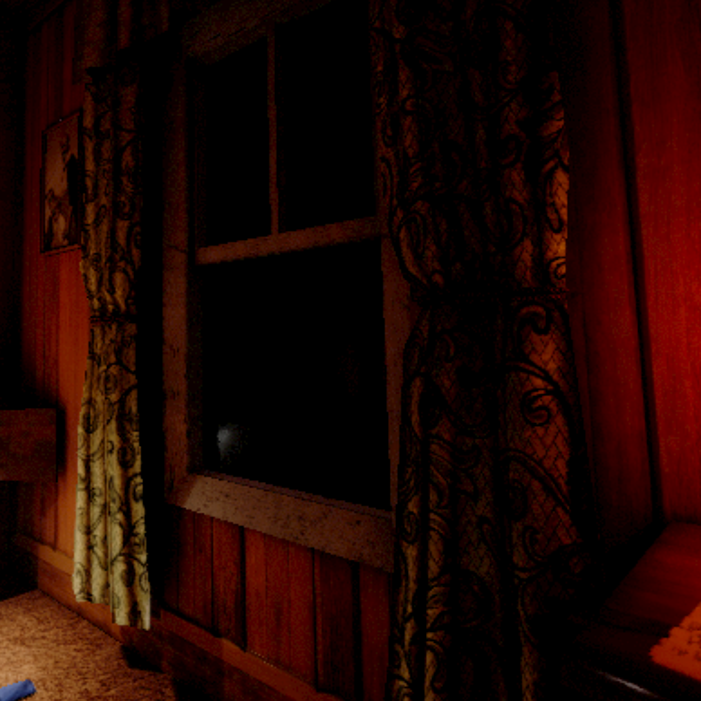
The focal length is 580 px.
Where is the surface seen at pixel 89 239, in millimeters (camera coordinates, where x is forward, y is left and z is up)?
(2147, 989, 429)

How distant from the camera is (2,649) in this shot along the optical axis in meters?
2.38

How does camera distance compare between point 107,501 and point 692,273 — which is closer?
point 692,273

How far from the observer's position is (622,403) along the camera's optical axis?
1.13m

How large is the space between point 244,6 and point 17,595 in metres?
2.75

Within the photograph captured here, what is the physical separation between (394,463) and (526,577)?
1.43 feet

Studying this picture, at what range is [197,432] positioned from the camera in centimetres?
205

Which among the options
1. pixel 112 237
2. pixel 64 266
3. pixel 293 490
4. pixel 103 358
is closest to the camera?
pixel 293 490

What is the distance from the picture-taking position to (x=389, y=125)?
48.8 inches

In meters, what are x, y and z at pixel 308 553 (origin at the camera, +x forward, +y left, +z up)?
(1.70, 0.12, -0.55)

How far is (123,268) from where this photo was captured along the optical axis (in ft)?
6.61

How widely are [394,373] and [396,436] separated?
15 cm

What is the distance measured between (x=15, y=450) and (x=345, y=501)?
5.97 feet

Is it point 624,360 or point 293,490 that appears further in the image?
point 293,490

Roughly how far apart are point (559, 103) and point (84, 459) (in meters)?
1.99

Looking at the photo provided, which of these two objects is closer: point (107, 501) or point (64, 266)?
point (107, 501)

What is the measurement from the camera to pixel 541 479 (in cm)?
107

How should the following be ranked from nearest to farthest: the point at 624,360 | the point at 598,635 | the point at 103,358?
the point at 598,635, the point at 624,360, the point at 103,358

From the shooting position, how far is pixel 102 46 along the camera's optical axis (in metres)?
1.94

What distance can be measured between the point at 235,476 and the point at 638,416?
4.20 ft

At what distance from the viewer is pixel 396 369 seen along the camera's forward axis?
1.43 meters

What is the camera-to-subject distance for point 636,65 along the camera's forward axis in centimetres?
105

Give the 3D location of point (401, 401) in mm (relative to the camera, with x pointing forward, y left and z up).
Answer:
(1295, -112, -104)
